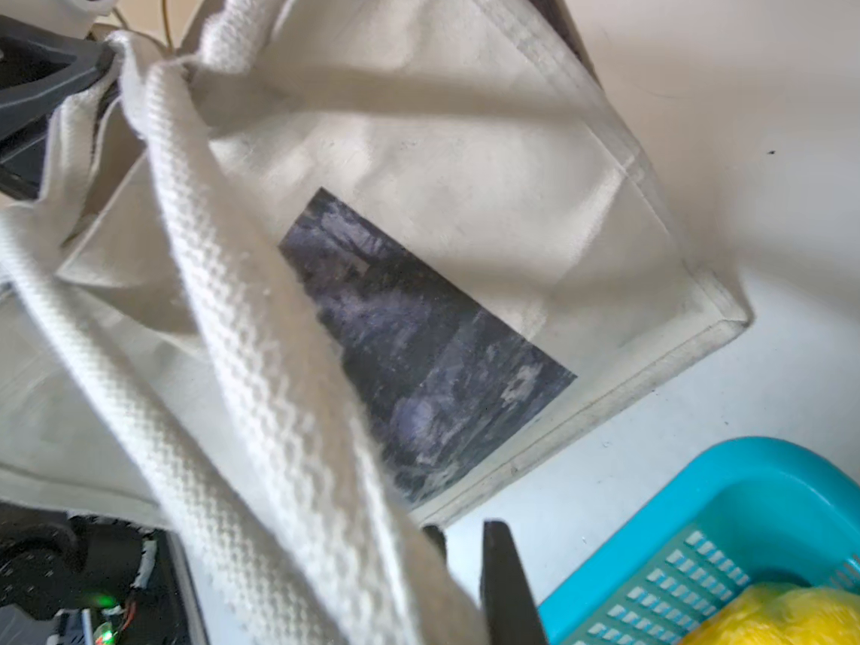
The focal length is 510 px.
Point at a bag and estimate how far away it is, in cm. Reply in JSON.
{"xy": [381, 127], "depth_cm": 17.7}
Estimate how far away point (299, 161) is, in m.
0.168
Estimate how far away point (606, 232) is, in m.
0.227
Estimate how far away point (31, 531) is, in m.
0.390
